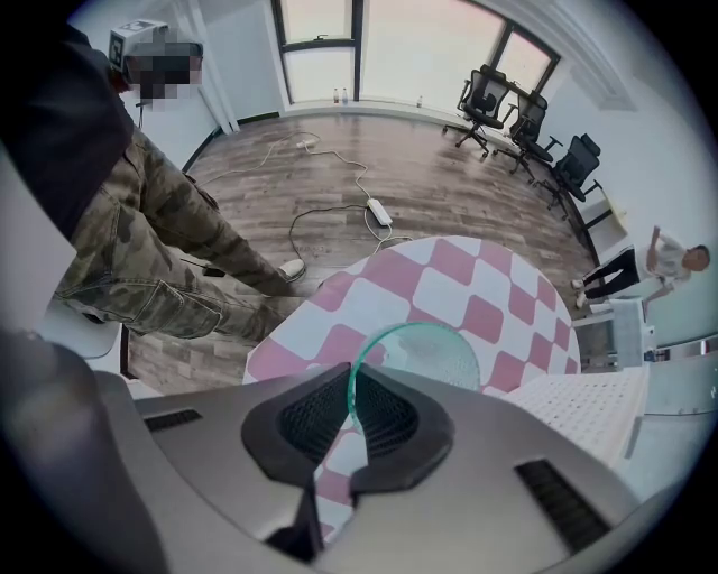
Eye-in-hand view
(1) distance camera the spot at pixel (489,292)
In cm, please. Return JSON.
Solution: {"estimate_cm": 25.8}
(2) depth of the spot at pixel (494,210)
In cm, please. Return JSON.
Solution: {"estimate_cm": 125.0}
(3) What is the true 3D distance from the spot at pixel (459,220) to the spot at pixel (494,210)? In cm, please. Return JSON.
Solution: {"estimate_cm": 50.0}
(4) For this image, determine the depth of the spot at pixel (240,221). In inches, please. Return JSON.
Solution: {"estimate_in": 43.7}
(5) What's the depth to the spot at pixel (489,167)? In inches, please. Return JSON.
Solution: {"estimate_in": 57.6}
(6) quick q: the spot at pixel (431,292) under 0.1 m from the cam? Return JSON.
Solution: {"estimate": false}
